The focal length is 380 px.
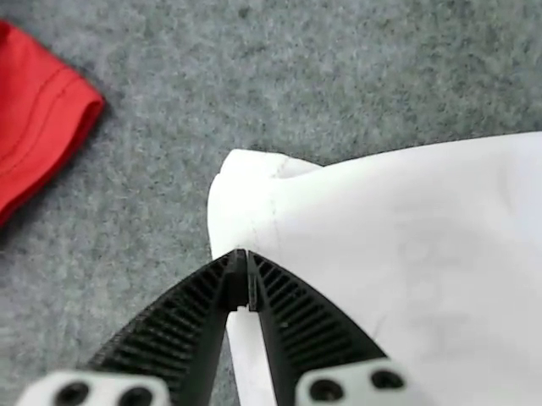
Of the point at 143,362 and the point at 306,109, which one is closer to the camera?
the point at 143,362

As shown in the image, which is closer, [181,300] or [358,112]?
[181,300]

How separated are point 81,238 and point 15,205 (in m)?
0.02

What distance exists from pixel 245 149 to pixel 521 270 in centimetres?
10.1

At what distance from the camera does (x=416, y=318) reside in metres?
0.13

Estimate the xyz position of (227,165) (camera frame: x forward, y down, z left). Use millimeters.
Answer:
(136, -12, 12)

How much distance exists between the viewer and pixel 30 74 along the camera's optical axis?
0.13 m

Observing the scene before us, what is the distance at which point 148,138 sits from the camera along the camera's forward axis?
0.14 metres

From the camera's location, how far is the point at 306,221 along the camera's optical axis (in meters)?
0.13

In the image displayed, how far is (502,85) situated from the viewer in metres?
0.14

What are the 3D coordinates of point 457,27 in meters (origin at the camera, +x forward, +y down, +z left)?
(0.135, -0.060, -0.069)

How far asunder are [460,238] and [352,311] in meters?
0.04

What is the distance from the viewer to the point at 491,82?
5.33 inches

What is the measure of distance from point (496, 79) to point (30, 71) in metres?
0.16

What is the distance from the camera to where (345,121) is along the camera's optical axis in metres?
0.14

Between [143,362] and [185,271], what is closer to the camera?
[143,362]

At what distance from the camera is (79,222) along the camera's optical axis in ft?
0.46

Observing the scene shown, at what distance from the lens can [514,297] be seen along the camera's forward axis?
12.9 centimetres

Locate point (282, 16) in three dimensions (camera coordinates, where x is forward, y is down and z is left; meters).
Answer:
(0.136, -0.064, -0.008)

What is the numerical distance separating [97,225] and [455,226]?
124mm

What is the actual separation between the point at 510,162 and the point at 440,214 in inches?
1.10
